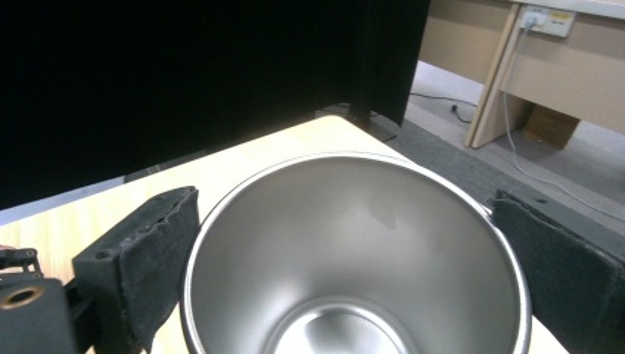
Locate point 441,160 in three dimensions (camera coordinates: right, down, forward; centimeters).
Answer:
(66.3, -8.6, 163.8)

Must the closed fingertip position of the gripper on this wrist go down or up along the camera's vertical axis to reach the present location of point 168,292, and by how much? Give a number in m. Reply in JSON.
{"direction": "down", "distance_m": 0.020}

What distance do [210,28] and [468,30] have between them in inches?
52.04

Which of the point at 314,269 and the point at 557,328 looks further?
the point at 314,269

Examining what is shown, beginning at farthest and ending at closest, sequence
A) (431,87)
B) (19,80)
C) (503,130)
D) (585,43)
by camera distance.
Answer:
(431,87) > (503,130) > (585,43) > (19,80)

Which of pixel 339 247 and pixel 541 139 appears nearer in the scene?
pixel 339 247

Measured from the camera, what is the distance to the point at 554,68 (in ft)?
4.21

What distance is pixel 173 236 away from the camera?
0.07 m

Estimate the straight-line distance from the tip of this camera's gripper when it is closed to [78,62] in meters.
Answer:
0.64

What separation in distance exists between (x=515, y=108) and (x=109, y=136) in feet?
5.90

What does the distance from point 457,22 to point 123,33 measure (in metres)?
1.50

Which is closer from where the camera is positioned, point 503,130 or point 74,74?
point 74,74

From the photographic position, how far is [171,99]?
0.69m

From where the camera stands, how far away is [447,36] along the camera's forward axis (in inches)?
63.00

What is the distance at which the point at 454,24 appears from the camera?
1.55 m

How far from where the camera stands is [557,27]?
3.986 ft

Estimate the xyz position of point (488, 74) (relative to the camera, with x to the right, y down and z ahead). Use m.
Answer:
(0.816, -0.472, 1.470)

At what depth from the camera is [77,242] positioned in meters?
0.37

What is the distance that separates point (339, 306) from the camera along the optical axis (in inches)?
4.53

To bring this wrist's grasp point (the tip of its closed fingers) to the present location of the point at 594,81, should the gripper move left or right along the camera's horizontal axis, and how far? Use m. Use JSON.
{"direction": "right", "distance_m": 1.056}

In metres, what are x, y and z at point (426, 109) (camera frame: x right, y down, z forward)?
(0.745, -0.434, 2.075)

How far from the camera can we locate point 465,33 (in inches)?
59.92

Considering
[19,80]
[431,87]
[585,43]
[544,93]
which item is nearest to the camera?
[19,80]

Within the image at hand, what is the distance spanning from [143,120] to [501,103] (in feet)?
5.23

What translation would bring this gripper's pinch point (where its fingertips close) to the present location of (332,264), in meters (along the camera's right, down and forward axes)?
(-0.002, 0.024, 0.000)

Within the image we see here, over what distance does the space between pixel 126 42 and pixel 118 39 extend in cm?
1.2

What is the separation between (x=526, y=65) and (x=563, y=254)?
5.358 ft
